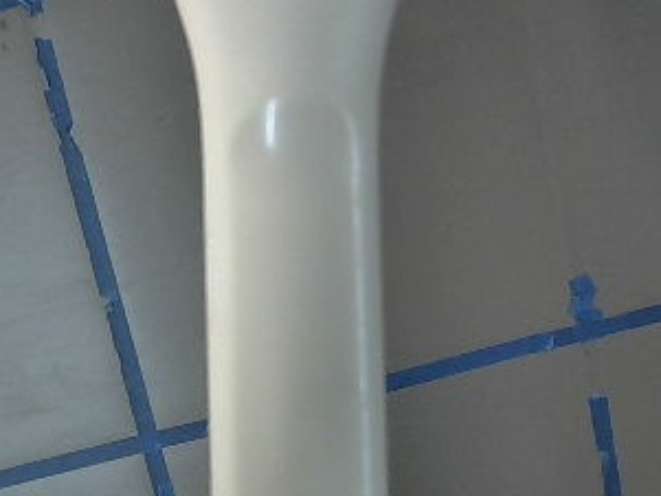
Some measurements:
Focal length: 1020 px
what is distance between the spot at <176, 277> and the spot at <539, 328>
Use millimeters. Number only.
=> 195
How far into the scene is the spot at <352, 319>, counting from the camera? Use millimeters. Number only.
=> 139
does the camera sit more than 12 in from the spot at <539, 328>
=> yes
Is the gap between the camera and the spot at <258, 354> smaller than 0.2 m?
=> yes
